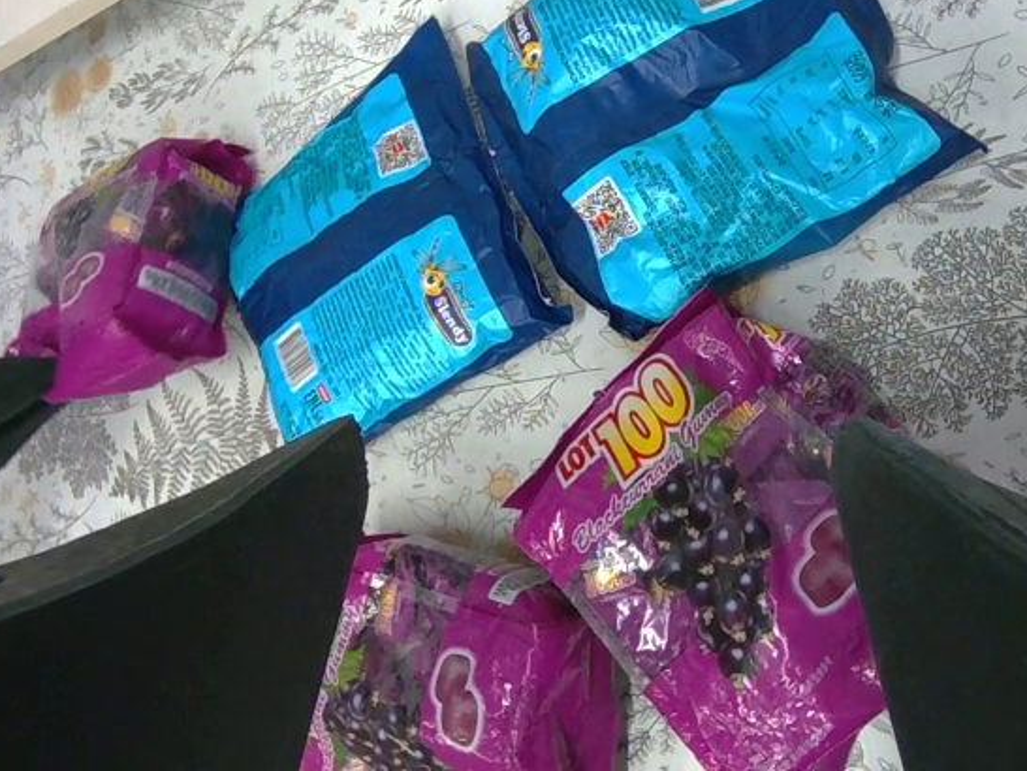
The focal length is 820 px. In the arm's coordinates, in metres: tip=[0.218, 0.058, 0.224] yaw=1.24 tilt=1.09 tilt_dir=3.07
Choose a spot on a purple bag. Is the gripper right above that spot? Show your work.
Purple bag: pixel (719, 546)
Spot straight below the gripper: (834, 442)
Gap right in the image ≈ -0.030 m
Gap up in the image ≈ -0.038 m
Image right, in the arm's axes = (cos(yaw), sin(yaw)) = (cos(1.24), sin(1.24)) = (0.325, 0.946)
Image up, in the arm's axes = (-sin(yaw), cos(yaw)) = (-0.946, 0.325)
Move = gap right × image right + gap up × image up = -0.030 × (0.325, 0.946) + (-0.038) × (-0.946, 0.325) = (0.026, -0.041) m
Target = tip + move = (0.218, 0.058) + (0.026, -0.041) = (0.244, 0.017) m
Length of the move = √(0.026² + (-0.041)²) = 0.049 m
Lined up (within 0.02 m)? 0.049 ≥ 0.02, so no
